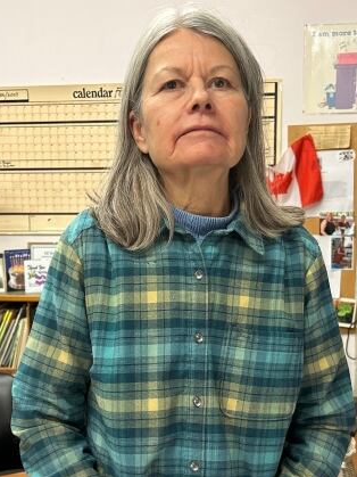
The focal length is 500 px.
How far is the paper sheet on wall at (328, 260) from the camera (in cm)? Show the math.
Endpoints: (319, 234), (338, 297)
Real span ≈ 32.7 cm
Span in the image = √((338 − 319)² + (297 − 234)²) = 66 px
Depth = focal length × real span ÷ span in the image = 500 × 32.7 ÷ 66 = 247.7 cm
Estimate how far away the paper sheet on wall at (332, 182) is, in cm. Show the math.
Endpoints: (330, 150), (330, 212)
Real span ≈ 30.5 cm
Span in the image = 212 − 150 = 62 px
Depth = focal length × real span ÷ span in the image = 500 × 30.5 ÷ 62 = 246.0 cm
